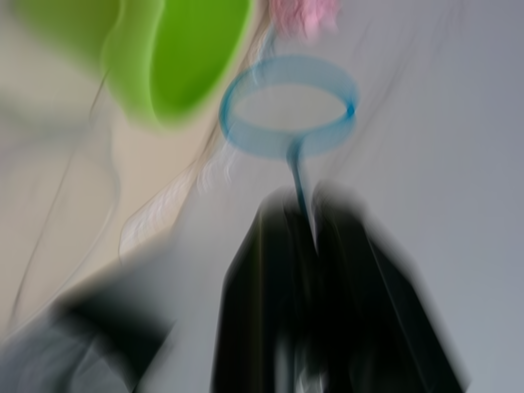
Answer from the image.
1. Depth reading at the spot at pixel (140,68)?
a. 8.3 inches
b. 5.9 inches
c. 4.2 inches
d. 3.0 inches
b.
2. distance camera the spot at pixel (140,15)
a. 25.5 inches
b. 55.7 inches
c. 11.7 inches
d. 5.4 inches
d.
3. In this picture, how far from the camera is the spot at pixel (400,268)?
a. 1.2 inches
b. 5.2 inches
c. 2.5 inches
c.
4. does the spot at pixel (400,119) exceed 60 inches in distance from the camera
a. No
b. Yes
a.
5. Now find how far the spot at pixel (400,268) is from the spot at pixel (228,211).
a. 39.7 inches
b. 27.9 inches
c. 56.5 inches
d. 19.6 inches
b.
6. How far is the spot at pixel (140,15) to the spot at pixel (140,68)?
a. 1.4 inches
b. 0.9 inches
b.
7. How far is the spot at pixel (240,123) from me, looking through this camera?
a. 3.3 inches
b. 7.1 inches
b.
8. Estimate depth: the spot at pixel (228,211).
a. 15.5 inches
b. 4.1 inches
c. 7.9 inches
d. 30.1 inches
d.
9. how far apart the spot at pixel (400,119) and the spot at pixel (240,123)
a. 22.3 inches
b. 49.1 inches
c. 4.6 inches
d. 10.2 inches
a.
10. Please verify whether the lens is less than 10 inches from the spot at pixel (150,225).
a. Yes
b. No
b.
